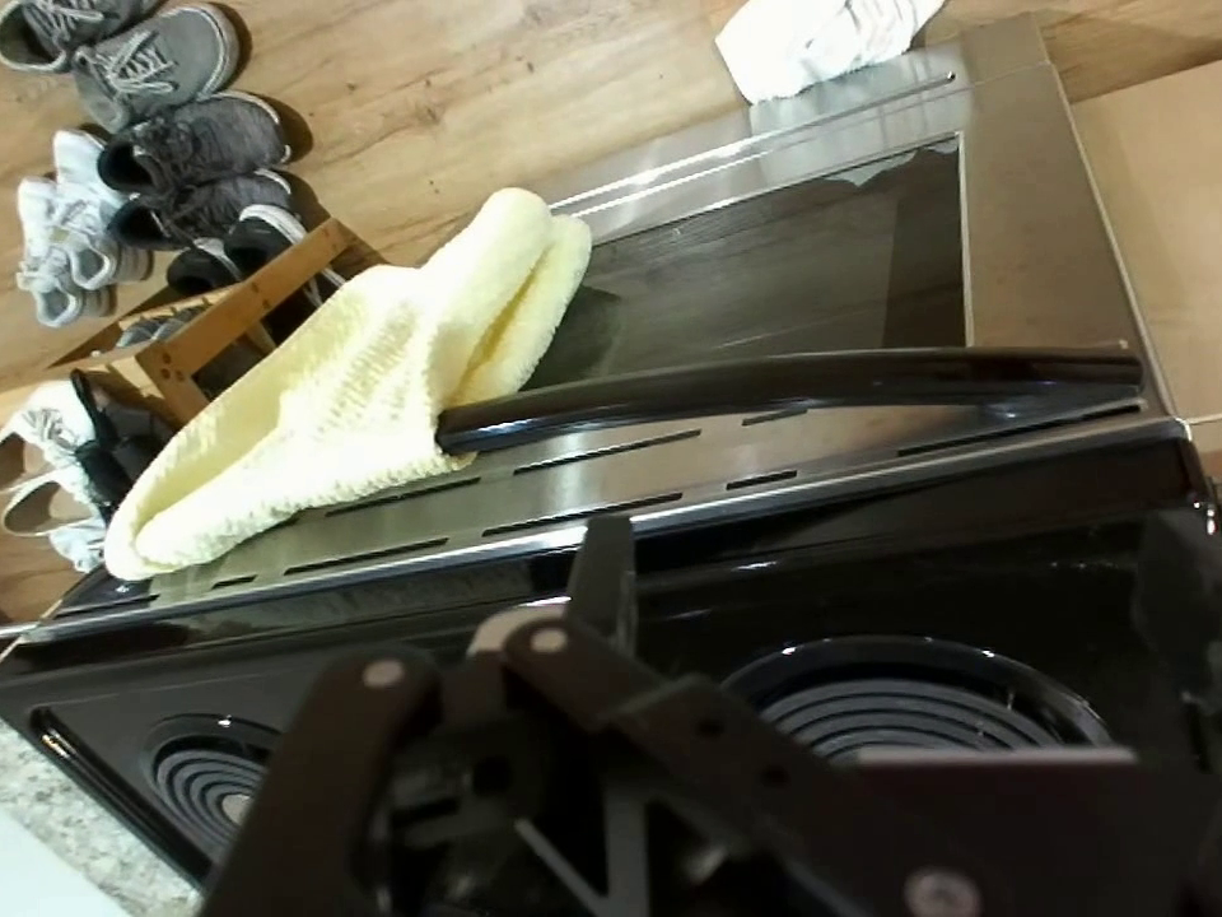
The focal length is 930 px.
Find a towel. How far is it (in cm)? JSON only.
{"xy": [424, 339], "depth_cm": 57.7}
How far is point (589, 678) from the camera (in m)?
0.109
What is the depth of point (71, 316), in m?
1.585
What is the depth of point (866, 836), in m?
0.075
